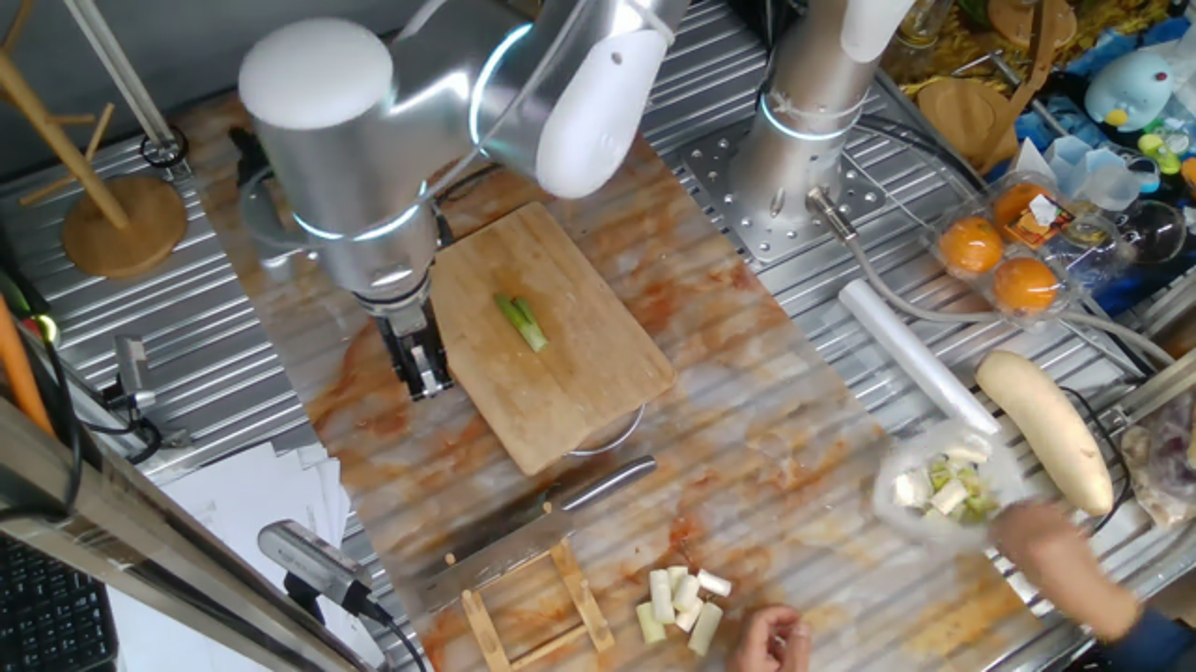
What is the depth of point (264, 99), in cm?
51.5
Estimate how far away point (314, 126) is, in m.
0.529
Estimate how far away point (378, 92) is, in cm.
53.8
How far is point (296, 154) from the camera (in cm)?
55.1
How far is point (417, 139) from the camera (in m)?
0.585
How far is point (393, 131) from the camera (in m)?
0.566
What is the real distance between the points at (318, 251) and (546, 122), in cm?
21.3
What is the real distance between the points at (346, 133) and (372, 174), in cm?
4.3
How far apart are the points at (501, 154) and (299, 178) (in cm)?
13.6
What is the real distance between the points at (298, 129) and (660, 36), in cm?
24.3
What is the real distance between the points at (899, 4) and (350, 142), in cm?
64.1
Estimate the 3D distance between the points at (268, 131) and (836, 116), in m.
0.724
